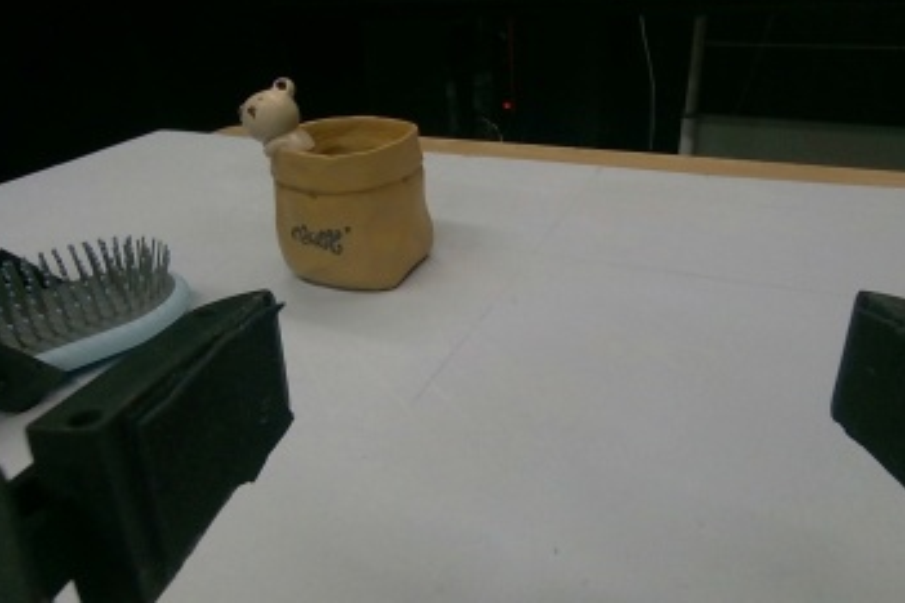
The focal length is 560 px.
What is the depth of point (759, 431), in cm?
20.3
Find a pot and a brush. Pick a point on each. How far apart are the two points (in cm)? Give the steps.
Pot: pixel (351, 204), depth ≈ 27.5 cm
Brush: pixel (83, 300), depth ≈ 26.1 cm
Gap across the image ≈ 13.1 cm
Depth gap = 27.5 - 26.1 = 1.4 cm
Distance = √(gap across the image² + depth gap²) = √(13.1² + 1.4²) = 13.2 cm
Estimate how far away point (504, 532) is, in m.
0.174
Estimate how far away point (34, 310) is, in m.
0.255
